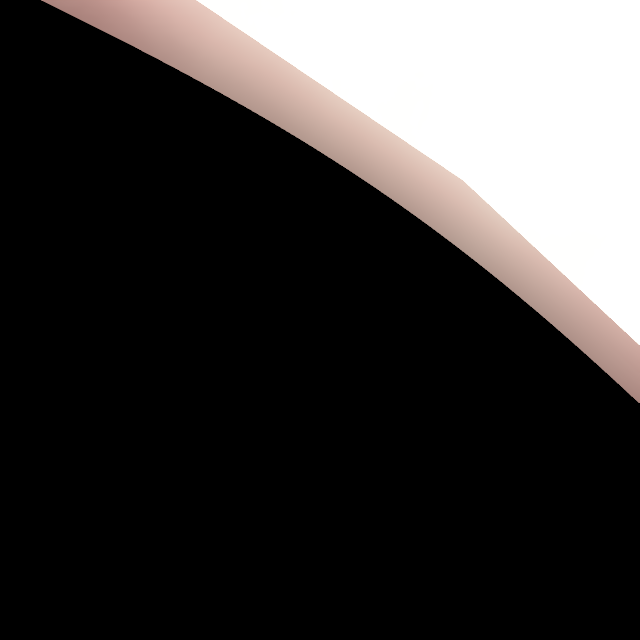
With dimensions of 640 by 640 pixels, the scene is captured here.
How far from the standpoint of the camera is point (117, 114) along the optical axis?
0.060 metres

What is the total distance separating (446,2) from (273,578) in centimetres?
83.6

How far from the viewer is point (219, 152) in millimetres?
63

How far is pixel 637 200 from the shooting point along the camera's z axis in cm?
59.7

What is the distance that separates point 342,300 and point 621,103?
0.777 meters

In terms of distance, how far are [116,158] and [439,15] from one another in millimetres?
782

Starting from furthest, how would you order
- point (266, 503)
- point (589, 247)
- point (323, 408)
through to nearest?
point (589, 247) > point (323, 408) > point (266, 503)

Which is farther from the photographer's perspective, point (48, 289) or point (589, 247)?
point (589, 247)

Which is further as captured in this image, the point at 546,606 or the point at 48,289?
the point at 48,289

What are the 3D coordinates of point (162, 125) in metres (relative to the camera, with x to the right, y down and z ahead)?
(-0.029, -0.036, 0.061)

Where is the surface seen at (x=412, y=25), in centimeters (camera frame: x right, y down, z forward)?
(17.2, -54.7, 61.4)

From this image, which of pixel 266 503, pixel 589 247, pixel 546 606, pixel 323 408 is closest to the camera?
pixel 546 606

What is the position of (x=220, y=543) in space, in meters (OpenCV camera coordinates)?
(-0.014, 0.031, 0.046)

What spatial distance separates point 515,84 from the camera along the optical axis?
59.5 cm

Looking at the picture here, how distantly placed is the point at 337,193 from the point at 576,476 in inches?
2.29

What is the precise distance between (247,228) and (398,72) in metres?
0.762

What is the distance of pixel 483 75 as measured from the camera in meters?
0.606

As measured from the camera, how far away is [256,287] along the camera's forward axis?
0.269 ft

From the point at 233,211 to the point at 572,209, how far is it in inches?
30.80

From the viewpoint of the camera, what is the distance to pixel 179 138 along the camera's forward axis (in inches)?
2.45

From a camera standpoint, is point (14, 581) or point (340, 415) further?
point (340, 415)

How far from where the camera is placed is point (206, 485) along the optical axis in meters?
0.051

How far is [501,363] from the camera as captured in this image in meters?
0.040
